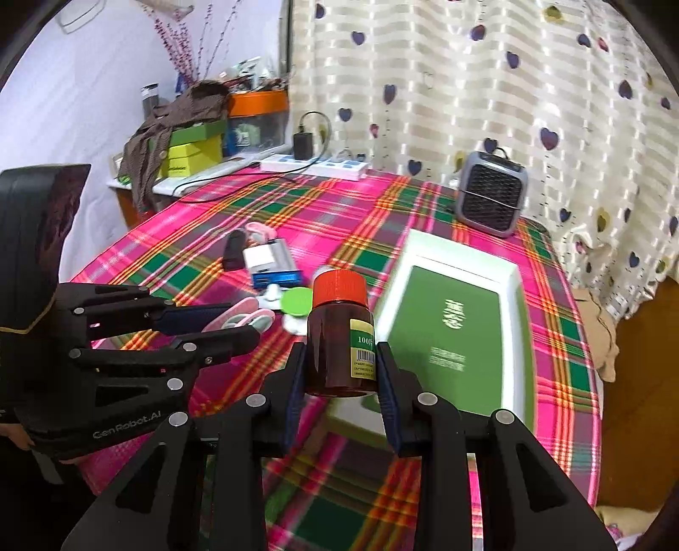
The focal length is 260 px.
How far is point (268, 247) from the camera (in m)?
0.303
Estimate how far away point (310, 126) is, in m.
0.734
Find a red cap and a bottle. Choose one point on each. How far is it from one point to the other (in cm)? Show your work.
Red cap: at (333, 285), depth ≈ 11.8 cm
Bottle: at (340, 332), depth ≈ 10.4 cm
Gap across the image ≈ 1.9 cm
Depth gap = 11.8 - 10.4 = 1.4 cm
Straight-line distance = √(gap across the image² + depth gap²) = √(1.9² + 1.4²) = 2.4 cm
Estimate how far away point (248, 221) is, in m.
0.387
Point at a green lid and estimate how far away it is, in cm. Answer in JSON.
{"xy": [296, 301], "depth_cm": 22.4}
